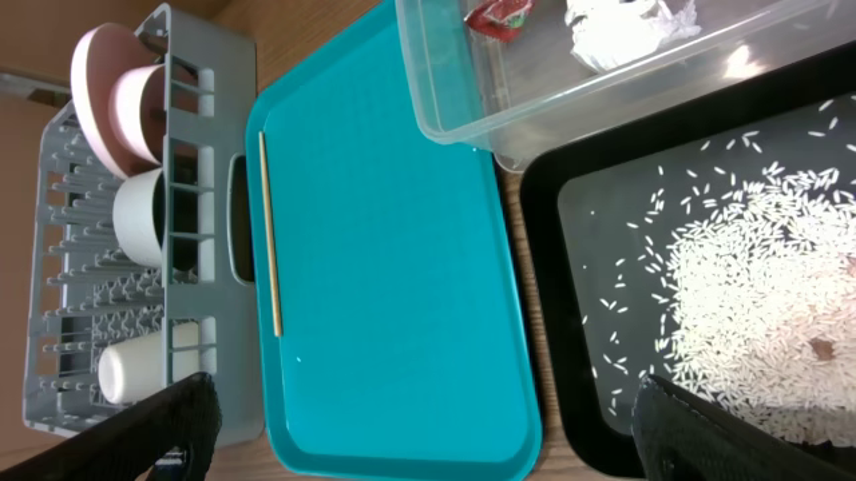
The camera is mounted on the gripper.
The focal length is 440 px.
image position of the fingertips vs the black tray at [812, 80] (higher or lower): Lower
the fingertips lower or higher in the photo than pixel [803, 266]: Lower
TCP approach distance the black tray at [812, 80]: 14.7 centimetres
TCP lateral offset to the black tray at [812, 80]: Right 18.3 centimetres
